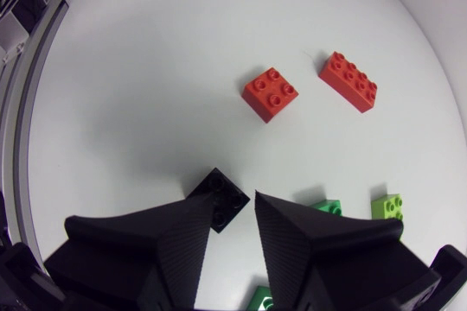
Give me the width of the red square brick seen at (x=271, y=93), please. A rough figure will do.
4 cm
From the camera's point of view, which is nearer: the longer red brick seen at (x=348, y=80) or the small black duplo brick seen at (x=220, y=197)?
the small black duplo brick
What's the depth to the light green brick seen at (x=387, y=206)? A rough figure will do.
14 cm
